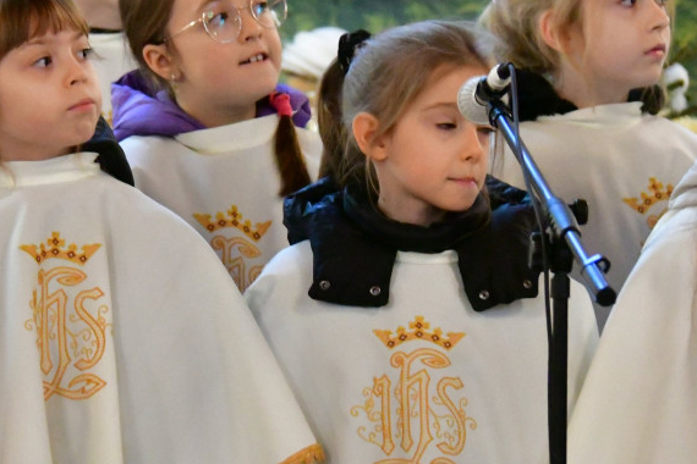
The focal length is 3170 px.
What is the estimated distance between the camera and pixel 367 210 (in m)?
7.15

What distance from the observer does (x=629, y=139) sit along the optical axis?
8.64m

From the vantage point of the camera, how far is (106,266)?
702 centimetres

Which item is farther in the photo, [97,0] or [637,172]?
[97,0]

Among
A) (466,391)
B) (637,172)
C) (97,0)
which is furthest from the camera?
(97,0)

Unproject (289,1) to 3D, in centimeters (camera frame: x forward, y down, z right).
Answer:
(1452, -106, -27)

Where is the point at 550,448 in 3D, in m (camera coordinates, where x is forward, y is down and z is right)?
(5.41, 0.37, 0.34)

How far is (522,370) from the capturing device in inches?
271

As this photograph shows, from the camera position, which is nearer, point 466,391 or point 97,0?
point 466,391

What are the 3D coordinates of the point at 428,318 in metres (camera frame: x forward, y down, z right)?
(6.93, 0.19, 0.17)

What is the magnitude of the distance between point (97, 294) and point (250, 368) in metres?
0.38

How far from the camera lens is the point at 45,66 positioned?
284 inches

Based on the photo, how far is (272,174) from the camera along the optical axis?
8459 millimetres

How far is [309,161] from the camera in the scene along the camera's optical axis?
870 cm

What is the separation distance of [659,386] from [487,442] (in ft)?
1.39

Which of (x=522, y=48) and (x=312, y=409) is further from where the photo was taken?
(x=522, y=48)

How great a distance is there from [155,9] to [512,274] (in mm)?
2104

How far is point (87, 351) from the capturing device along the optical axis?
690cm

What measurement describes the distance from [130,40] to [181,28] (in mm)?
349

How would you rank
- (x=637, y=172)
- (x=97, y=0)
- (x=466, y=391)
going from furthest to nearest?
(x=97, y=0) → (x=637, y=172) → (x=466, y=391)

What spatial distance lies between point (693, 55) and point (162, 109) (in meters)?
5.49

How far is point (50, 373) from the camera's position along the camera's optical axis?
22.6 ft

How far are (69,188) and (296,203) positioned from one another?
54 cm
